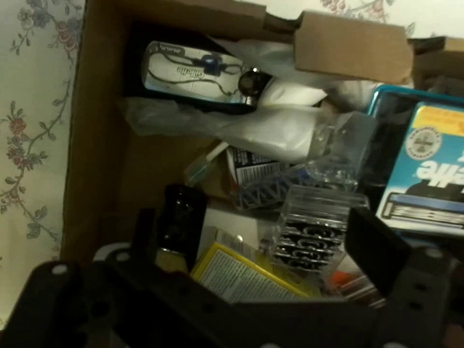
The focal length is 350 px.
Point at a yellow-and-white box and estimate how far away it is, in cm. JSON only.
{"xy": [248, 278], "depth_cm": 25.1}
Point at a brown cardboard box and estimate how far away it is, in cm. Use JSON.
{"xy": [89, 145], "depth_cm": 23.1}
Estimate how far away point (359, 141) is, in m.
0.23
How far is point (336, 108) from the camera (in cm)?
24.8
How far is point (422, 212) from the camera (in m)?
0.23
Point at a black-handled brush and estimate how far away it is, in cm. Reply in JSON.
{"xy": [180, 217], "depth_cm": 27.7}
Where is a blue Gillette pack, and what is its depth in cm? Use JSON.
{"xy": [446, 168], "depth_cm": 21.6}
